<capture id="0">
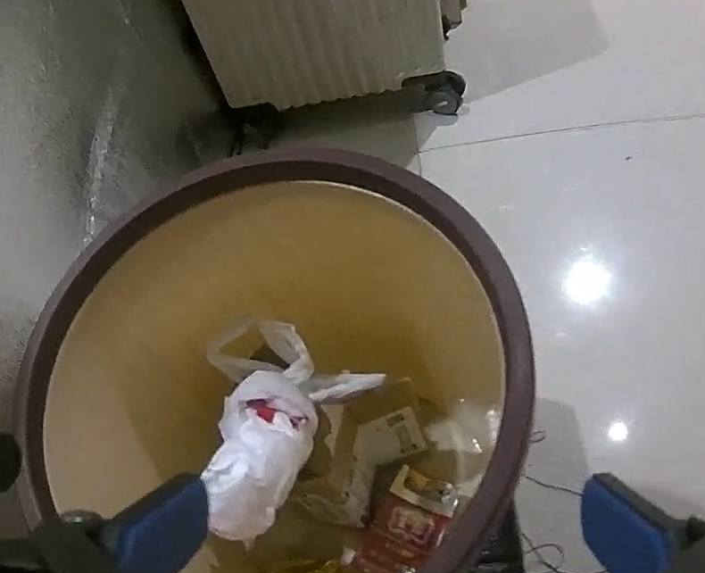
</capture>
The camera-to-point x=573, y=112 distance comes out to 38 inches.
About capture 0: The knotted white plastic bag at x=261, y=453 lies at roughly 14 inches from the camera.
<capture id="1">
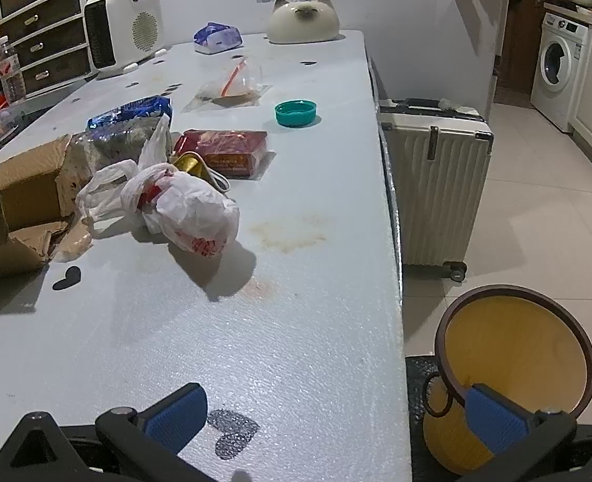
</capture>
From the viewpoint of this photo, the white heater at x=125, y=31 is 31 inches away.
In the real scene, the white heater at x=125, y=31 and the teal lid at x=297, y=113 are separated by 26 inches, point to point.
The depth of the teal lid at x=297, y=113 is 17 inches.
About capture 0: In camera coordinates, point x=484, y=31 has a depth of 43 inches.
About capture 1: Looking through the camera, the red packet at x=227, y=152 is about 14 inches away.
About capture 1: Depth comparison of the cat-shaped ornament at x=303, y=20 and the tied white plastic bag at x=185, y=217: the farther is the cat-shaped ornament.
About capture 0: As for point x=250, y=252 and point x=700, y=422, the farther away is point x=700, y=422.
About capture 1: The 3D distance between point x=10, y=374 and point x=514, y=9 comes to 134 inches.
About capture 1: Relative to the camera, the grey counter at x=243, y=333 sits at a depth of 9 inches.
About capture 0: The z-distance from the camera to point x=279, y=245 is 15 inches.
